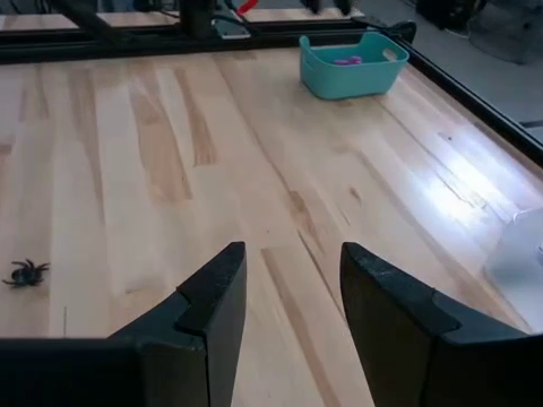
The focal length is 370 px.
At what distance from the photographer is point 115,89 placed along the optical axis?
1.668 feet

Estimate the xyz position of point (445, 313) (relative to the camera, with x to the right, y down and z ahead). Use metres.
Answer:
(0.031, 0.020, 0.067)

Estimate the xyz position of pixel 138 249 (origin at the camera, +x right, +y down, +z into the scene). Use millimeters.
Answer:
(-120, 41, 330)

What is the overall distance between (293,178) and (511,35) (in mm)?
3962

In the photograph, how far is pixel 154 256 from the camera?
0.326 metres

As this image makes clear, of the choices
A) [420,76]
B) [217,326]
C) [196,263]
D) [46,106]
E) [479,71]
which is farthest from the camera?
[479,71]

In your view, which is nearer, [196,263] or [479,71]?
[196,263]

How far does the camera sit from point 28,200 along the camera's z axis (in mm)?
355

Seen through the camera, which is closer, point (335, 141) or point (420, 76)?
point (335, 141)

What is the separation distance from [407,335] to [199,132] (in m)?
0.422

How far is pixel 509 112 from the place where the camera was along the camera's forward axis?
2.419 meters

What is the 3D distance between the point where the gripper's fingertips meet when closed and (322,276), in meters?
0.230

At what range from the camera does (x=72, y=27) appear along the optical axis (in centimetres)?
62.0

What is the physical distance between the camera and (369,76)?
53.7 cm

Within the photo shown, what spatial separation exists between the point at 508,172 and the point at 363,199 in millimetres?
213

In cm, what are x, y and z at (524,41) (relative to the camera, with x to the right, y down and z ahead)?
(213.9, -137.4, 311.7)

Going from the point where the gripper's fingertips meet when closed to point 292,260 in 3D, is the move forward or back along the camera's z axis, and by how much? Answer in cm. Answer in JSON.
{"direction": "forward", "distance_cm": 23.0}

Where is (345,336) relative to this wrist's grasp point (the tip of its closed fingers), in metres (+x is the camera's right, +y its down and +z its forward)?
(0.050, 0.088, 0.185)

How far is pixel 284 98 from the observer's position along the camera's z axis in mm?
538

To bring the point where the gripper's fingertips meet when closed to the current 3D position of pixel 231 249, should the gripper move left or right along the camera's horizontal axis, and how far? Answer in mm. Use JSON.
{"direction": "left", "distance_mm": 19}

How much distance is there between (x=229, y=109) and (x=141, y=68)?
0.171 m

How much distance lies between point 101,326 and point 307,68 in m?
0.435

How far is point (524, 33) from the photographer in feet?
10.899

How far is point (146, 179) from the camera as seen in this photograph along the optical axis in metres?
0.393

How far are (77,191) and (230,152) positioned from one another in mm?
171

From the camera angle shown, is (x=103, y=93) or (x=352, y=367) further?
(x=103, y=93)

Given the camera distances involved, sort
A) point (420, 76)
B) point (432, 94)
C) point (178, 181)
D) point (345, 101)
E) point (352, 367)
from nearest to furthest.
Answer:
point (352, 367)
point (178, 181)
point (345, 101)
point (432, 94)
point (420, 76)
